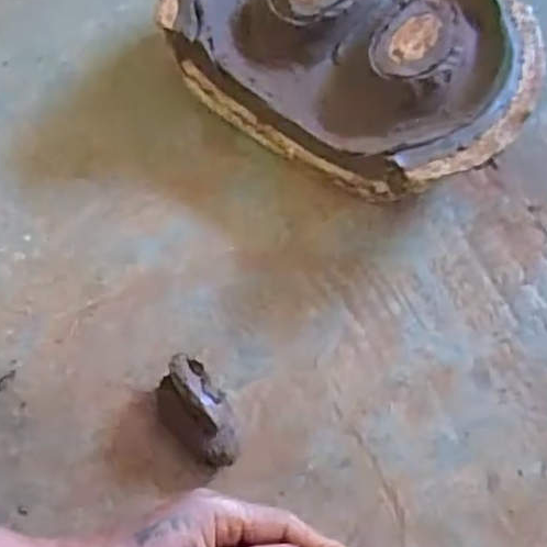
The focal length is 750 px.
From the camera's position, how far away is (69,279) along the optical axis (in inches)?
21.01

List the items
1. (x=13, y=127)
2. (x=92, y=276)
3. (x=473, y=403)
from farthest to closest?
(x=13, y=127) > (x=92, y=276) > (x=473, y=403)

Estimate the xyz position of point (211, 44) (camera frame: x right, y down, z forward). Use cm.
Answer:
(-4.6, -17.0, 55.1)

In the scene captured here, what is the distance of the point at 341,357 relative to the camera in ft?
1.645

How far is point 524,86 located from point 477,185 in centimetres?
7.5

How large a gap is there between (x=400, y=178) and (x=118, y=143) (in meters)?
0.222

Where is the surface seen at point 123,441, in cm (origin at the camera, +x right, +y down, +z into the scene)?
(-9.7, 10.9, 48.4)

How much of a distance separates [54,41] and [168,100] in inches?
5.42

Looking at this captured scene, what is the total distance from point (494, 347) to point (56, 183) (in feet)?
1.122

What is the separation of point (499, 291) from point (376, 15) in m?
0.228

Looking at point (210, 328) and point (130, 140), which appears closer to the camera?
point (210, 328)

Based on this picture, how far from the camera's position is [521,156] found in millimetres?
572

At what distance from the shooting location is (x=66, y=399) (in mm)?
495

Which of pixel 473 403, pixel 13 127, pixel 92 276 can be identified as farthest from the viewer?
pixel 13 127

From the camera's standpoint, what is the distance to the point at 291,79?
21.82 inches

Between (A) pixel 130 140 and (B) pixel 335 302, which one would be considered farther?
(A) pixel 130 140

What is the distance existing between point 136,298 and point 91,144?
0.136 metres

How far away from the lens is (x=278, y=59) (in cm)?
57.1

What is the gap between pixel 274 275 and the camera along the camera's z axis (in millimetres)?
532

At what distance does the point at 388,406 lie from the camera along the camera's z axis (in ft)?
1.601

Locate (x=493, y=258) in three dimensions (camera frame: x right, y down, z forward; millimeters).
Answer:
(154, -10, 531)

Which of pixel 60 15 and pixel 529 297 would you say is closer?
pixel 529 297

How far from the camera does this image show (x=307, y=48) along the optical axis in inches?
22.53
